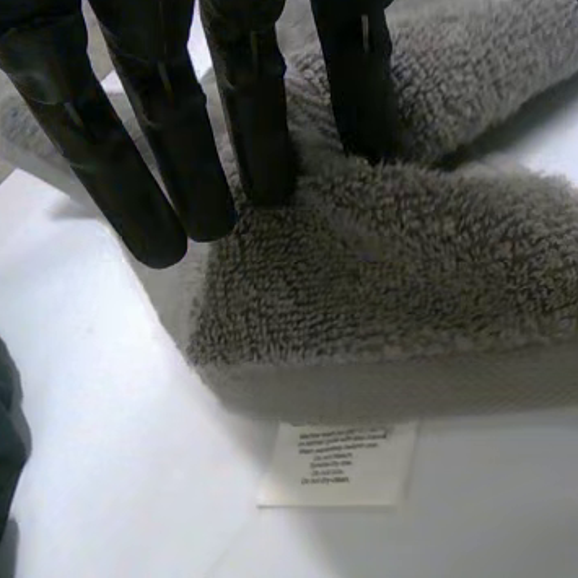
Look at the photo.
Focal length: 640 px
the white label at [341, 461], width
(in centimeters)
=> about 2.3 centimeters
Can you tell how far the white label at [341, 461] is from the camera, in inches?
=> about 6.8 inches
